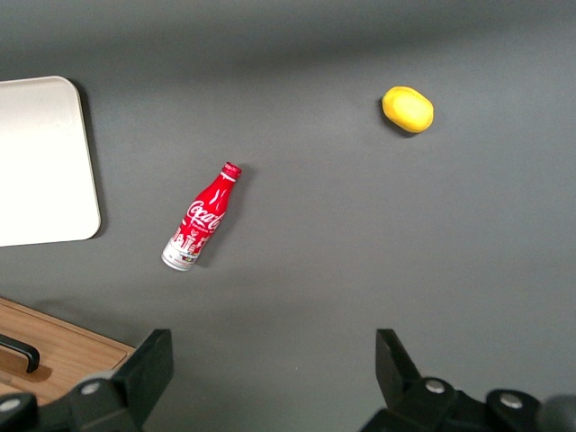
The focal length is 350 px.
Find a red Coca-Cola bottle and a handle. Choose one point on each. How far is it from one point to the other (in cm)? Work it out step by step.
Red Coca-Cola bottle: at (202, 218), depth ≈ 53.5 cm
Handle: at (31, 353), depth ≈ 49.1 cm
Gap in the image plane ≈ 30.5 cm
Depth gap = 53.5 − 49.1 = 4.4 cm
Total distance = √(gap in the image plane² + depth gap²) = √(30.5² + 4.4²) = 30.8 cm
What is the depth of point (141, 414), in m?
0.12
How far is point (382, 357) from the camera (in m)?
0.13
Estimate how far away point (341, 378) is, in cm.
61.6
